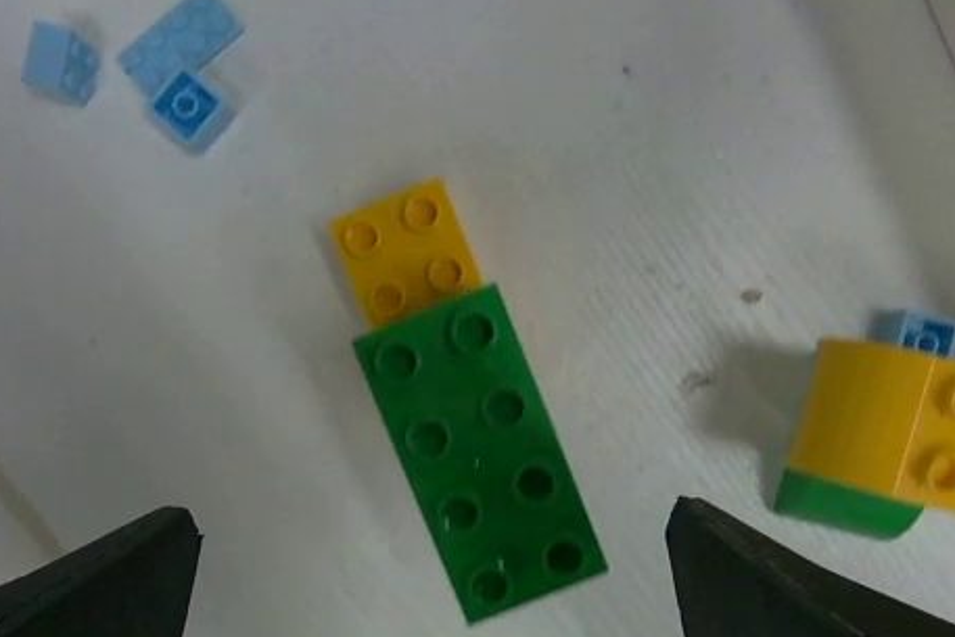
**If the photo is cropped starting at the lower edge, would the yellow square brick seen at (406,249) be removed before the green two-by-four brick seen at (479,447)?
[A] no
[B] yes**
[A] no

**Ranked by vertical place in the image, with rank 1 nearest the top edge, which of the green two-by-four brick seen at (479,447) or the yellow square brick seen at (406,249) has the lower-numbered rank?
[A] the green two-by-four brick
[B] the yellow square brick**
[B] the yellow square brick

